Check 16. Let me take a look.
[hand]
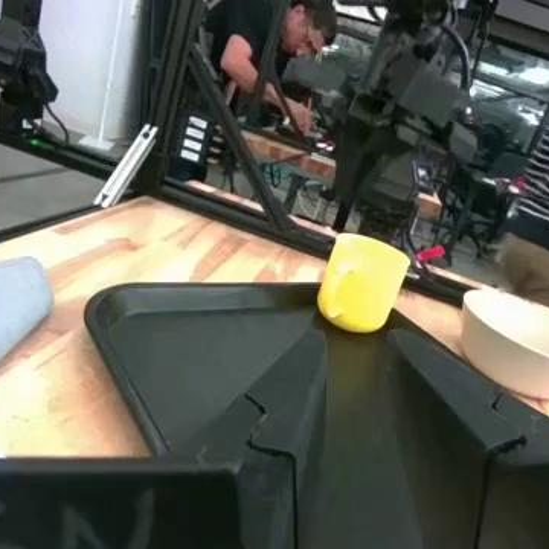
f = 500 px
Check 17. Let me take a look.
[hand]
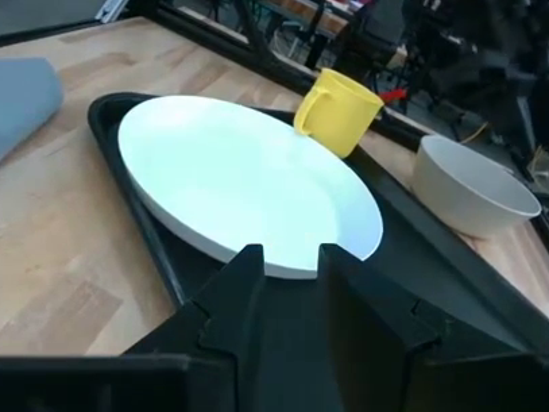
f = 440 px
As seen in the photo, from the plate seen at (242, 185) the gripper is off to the right.
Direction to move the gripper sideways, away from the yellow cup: left.
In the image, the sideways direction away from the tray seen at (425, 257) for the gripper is left.
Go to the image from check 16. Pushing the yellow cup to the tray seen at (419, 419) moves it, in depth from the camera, closer
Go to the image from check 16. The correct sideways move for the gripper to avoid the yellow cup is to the left.
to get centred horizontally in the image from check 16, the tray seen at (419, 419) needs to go left.
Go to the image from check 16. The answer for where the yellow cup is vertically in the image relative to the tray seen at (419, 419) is up.
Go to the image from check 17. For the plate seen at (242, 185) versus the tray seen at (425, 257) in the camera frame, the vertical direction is up.
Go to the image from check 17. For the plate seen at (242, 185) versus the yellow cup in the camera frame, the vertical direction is down.
